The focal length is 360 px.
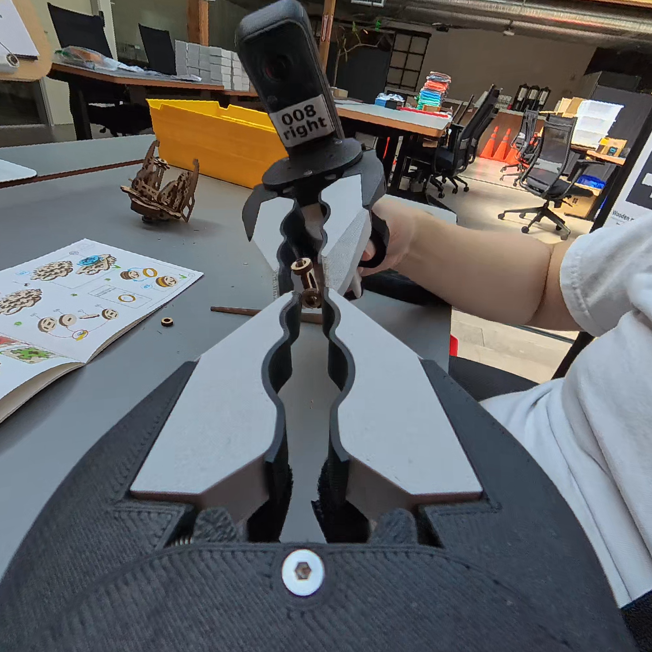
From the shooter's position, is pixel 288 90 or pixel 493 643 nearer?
pixel 493 643

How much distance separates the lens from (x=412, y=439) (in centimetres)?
7.5

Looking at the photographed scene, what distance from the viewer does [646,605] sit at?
156mm

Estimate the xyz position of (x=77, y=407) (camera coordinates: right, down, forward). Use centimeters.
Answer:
(-14.9, 4.8, 20.9)

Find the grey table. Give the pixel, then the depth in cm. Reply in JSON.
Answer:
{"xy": [27, 221], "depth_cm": 38.3}

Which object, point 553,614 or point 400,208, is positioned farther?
point 400,208

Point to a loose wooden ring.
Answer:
(166, 321)

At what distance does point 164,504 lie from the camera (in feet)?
0.21

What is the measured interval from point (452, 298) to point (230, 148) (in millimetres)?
465

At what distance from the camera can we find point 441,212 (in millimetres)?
741

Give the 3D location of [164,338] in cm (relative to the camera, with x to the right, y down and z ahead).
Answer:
(-12.6, 0.9, 27.4)

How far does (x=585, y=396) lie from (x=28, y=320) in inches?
15.39

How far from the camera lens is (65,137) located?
355.7 centimetres

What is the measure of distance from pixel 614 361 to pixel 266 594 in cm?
27.3

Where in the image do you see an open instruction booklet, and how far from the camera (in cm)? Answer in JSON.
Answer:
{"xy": [27, 336], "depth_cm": 24.3}

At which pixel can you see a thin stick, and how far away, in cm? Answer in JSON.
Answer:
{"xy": [234, 310], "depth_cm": 31.7}

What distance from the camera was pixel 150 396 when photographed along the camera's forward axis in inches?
3.29

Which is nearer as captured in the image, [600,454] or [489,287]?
[600,454]

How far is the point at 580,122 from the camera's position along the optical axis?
4.47 m

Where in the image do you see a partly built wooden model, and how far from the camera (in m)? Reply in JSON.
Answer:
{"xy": [160, 194], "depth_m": 0.408}

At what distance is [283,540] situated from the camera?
0.17 m
